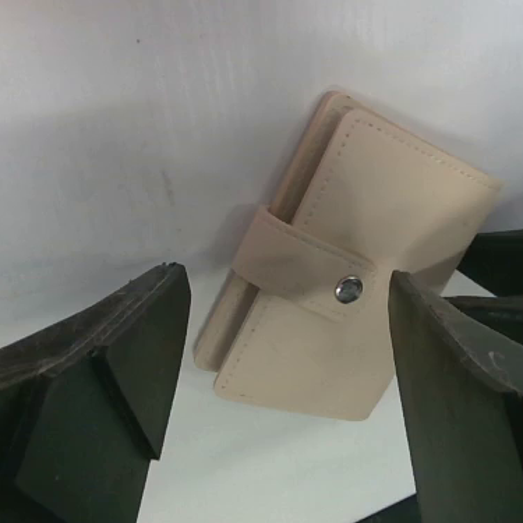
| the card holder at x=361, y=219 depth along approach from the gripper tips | 0.03 metres |
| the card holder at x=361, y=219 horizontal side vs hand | right |
